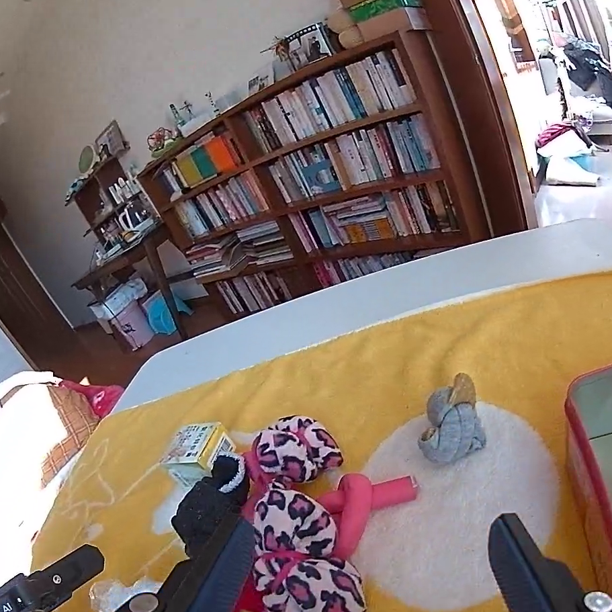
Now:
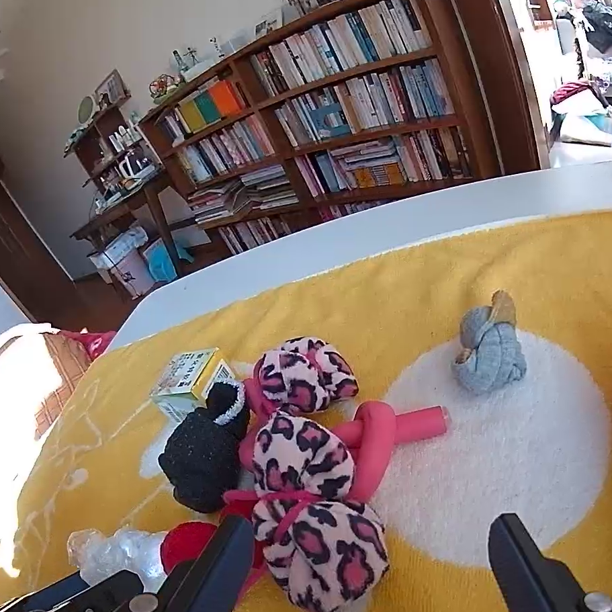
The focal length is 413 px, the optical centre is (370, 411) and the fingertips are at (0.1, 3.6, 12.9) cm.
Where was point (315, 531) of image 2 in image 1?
[303, 584]
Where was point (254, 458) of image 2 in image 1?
[254, 524]
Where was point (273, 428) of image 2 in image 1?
[269, 500]
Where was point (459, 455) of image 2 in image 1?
[426, 517]
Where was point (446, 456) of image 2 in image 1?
[415, 518]
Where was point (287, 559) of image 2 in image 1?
[282, 605]
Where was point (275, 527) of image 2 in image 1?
[272, 580]
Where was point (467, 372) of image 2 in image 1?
[431, 448]
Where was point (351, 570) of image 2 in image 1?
out of view
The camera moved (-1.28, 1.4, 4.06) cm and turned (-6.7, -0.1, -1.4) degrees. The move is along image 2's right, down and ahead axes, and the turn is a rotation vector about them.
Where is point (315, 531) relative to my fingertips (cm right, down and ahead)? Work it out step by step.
Match in image 1: (303, 584)
Lens distortion: too large to triangulate
Depth by eye ≈ 15.6 cm
Right of the camera ≈ -2.2 cm
Down from the camera ≈ 4.7 cm
Offset = (right, down, depth) − fingertips = (-2.2, 4.7, 15.6) − (0.1, 3.6, 12.9) = (-2.3, 1.1, 2.7) cm
Between the fingers? no
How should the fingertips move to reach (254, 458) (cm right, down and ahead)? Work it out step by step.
Match in image 1: (254, 524)
Lens distortion: too large to triangulate
Depth by eye ≈ 17.5 cm
Right of the camera = (x − centre x) × depth / focal length = (254 − 370) × 17.5 / 413 = -4.9 cm
Down from the camera = (y − centre y) × depth / focal length = (458 − 411) × 17.5 / 413 = 2.0 cm
Offset = (right, down, depth) − fingertips = (-4.9, 2.0, 17.5) − (0.1, 3.6, 12.9) = (-5.0, -1.6, 4.6) cm
Between the fingers? no
